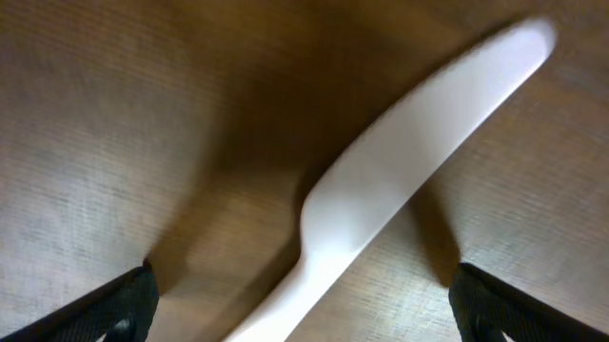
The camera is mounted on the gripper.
Could you tell me how far apart the spot at (308, 288) and the spot at (297, 181) really are, in cm? Number only.
3
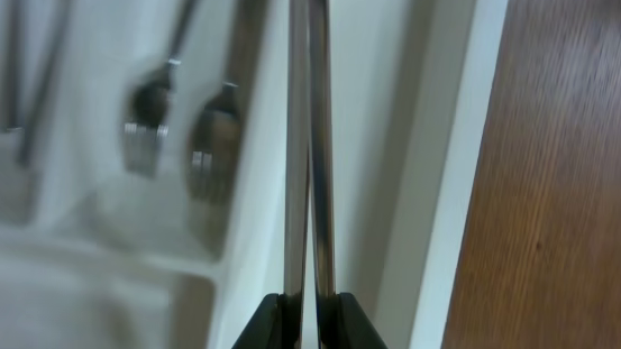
Could you tell me how far apart the spot at (357, 292) and the spot at (208, 319) really are, in cm? Number only.
10
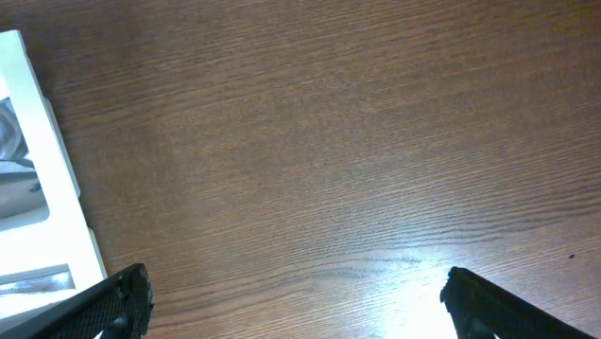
Could you tell me how far apart the spot at (151, 187) and the spot at (335, 138) really are, in cm? Number only.
16
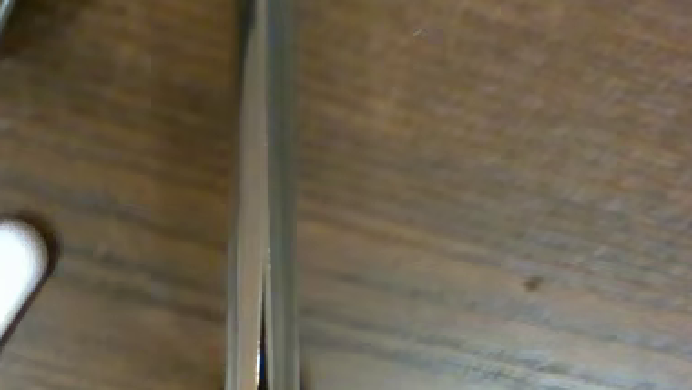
Could you tell me how far apart the spot at (645, 389) and the spot at (70, 17) really are, in cm? Number only.
11
